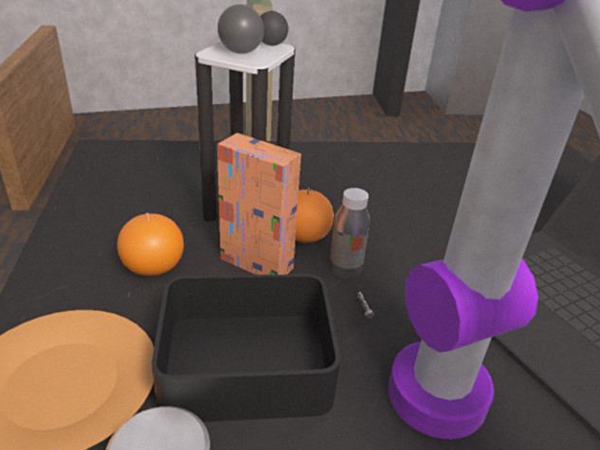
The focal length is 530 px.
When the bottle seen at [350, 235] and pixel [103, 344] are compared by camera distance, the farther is the bottle seen at [350, 235].
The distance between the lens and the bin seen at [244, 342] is 0.583 m.
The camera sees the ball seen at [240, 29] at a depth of 0.622 m.
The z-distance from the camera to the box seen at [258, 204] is 0.623 m.
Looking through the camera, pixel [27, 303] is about 0.618 m away.
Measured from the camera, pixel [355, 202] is 0.634 m away.
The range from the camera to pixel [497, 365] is 0.580 m.
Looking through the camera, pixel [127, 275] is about 0.670 m away.
